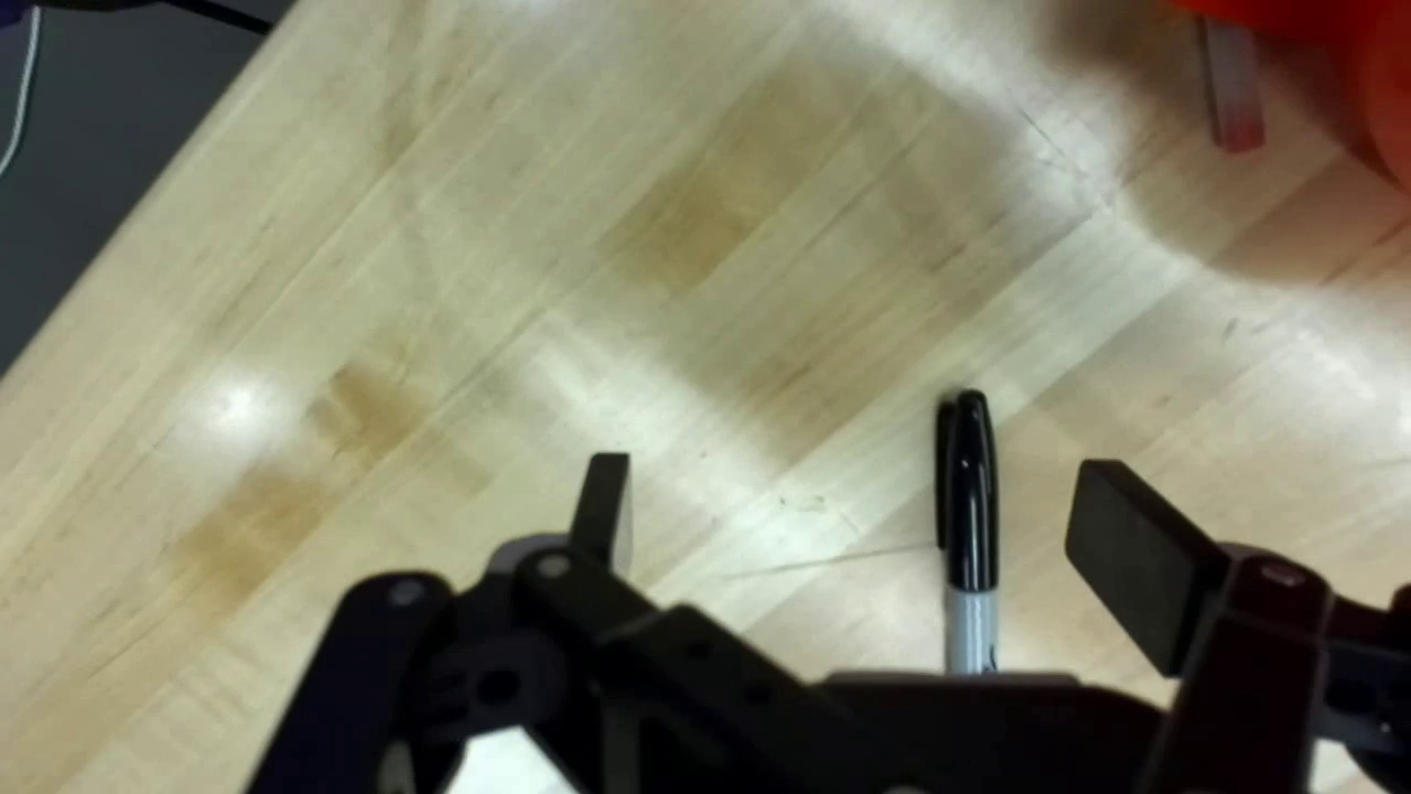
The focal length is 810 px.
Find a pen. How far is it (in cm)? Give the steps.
Position in the image: (967, 489)
Edges: (937, 533), (996, 531)
Size in the image = sqrt((996 - 937)^2 + (533 - 531)^2) = 59 px
Real size ≈ 1.5 cm
Depth = focal length * real size / size in the image = 810 * 1.5 / 59 = 20.6 cm
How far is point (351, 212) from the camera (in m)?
0.231
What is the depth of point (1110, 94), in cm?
19.3
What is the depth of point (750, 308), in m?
0.216
